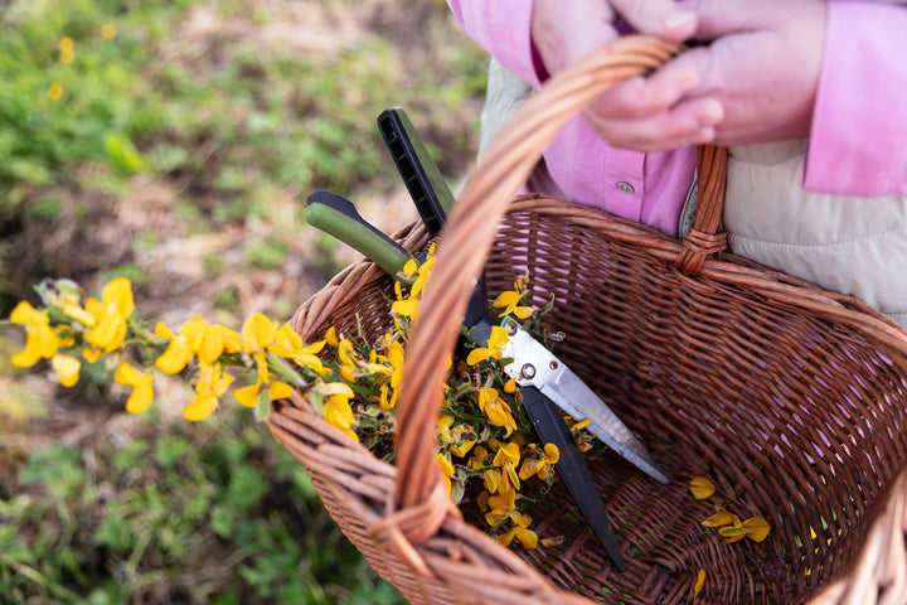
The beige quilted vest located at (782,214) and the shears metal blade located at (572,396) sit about 0.162 meters from each other.
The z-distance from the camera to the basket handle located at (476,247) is 0.397 meters.
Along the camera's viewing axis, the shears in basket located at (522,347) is 0.557 meters out.
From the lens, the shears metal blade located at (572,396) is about 0.573 meters away.
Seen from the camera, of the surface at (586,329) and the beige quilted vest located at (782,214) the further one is the surface at (586,329).
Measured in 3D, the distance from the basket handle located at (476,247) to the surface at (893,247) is 0.256 meters.
